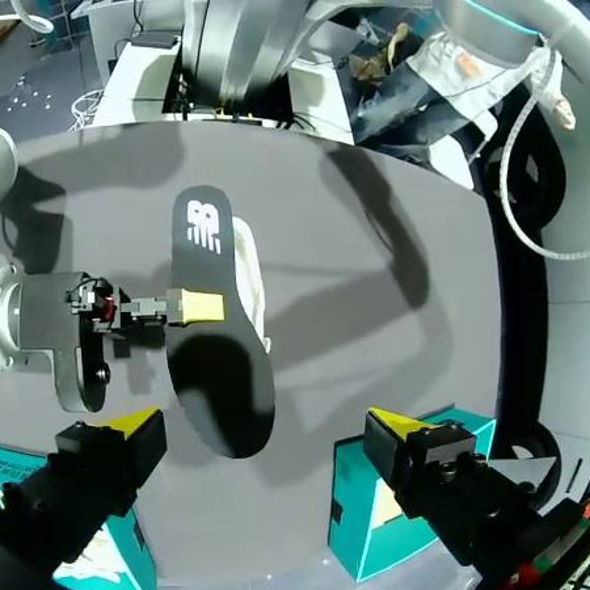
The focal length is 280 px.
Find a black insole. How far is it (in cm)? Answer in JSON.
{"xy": [218, 361], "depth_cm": 23.2}
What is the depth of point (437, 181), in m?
0.597
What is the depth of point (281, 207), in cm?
46.1
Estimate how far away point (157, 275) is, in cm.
39.9
